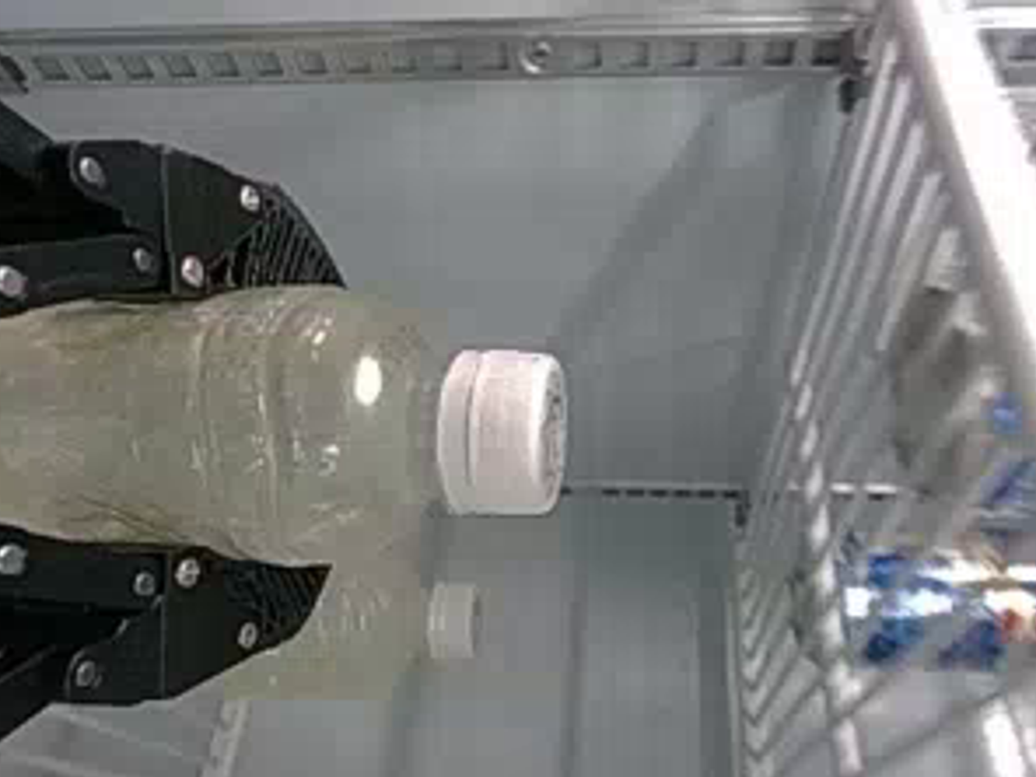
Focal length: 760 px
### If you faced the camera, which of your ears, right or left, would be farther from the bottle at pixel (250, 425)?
Left.

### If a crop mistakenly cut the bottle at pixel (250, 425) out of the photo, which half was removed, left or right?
Left.

